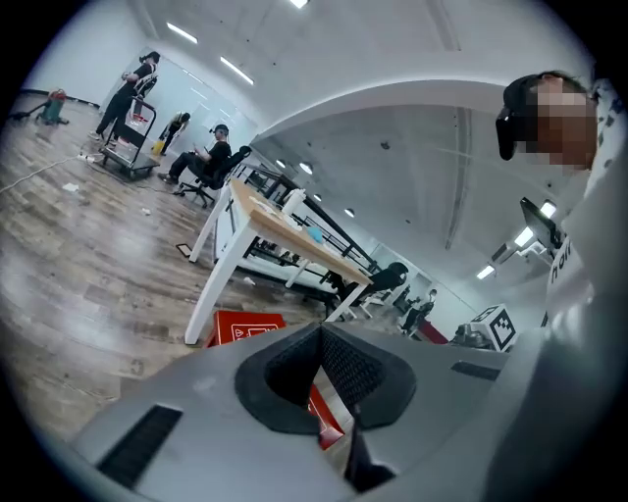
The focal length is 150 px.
Find any box. Give the pixel, then the depth in feet. Don't guess: give 'not visible' if it isn't shown.

241,326, 1 foot

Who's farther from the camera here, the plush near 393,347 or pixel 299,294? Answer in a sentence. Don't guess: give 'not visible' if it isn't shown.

not visible

